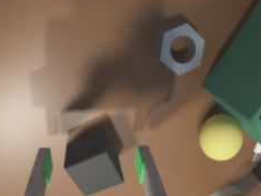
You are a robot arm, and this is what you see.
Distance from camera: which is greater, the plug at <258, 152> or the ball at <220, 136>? the plug
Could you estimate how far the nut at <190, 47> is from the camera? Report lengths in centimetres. approximately 15.4 centimetres
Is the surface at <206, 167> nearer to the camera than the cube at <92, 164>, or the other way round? the cube at <92, 164>
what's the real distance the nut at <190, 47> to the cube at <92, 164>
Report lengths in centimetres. approximately 11.0 centimetres
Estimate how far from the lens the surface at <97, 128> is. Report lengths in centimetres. approximately 17.1 centimetres
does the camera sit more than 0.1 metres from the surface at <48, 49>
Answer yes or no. yes
